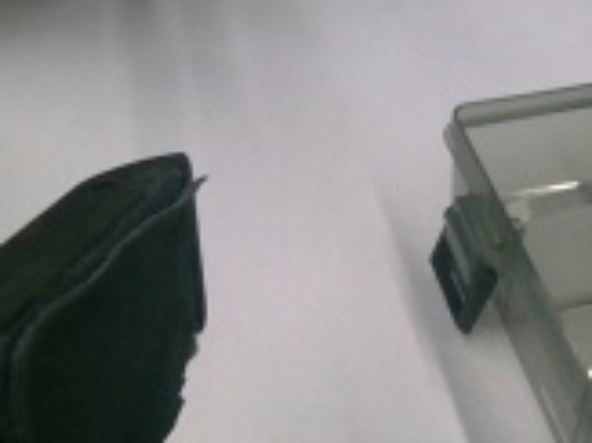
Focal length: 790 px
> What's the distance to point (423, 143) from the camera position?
Approx. 0.279 meters
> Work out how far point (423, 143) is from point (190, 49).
Approx. 0.109 meters
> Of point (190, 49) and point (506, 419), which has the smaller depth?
Point (506, 419)
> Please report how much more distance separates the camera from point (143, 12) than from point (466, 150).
Approx. 0.135 meters
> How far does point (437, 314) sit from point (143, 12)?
Approx. 0.198 meters
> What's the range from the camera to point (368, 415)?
Approx. 0.210 meters
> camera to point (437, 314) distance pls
Approx. 0.229 meters
